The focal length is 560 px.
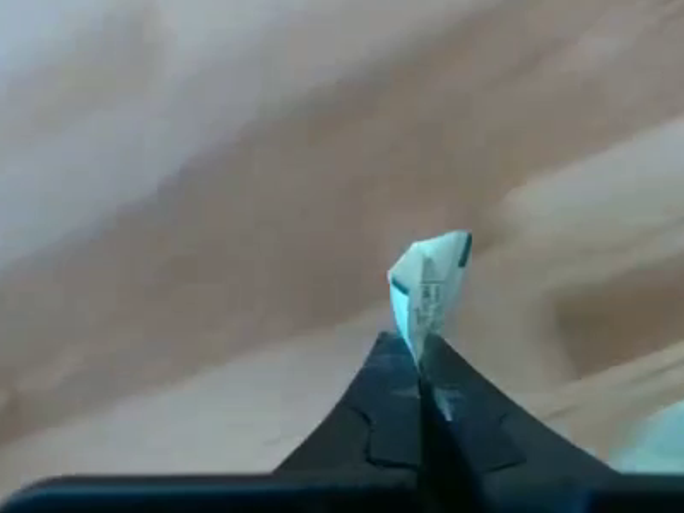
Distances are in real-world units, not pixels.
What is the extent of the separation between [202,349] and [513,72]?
84 mm

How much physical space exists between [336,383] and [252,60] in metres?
0.067

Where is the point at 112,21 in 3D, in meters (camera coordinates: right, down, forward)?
(-0.042, -0.043, 0.104)

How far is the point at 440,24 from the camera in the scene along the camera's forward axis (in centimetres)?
10.2

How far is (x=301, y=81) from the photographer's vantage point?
0.105m

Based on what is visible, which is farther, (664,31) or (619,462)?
(619,462)

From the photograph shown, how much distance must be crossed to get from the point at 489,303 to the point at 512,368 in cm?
1.6

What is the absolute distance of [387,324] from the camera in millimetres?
116

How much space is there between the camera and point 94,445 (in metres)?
0.124

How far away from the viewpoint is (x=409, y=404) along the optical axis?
0.247 feet

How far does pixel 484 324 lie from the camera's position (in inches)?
4.54

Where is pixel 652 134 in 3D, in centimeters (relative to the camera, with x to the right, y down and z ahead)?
(6.1, -2.4, 10.6)

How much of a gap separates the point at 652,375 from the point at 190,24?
0.389 feet

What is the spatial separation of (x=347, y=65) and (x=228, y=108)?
0.024 meters

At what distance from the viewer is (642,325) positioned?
0.376 ft

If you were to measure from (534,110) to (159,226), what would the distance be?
7.7cm

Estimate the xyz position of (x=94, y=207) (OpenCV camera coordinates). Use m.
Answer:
(-0.049, -0.010, 0.112)

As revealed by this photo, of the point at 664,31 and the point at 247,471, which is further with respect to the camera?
the point at 247,471

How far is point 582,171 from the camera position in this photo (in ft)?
0.354

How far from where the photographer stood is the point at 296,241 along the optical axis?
112 millimetres
